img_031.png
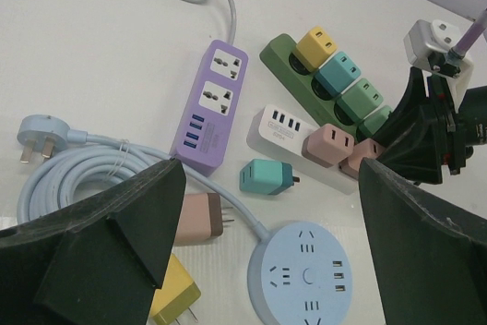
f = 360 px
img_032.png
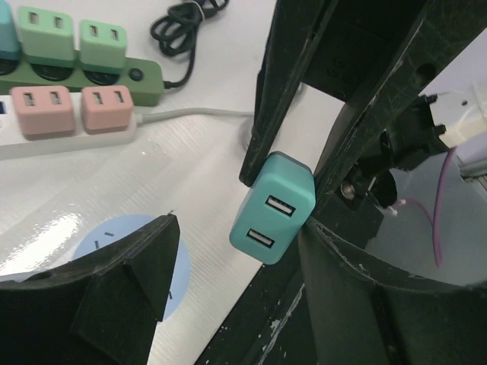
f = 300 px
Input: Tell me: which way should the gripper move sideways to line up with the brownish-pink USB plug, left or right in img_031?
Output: Right.
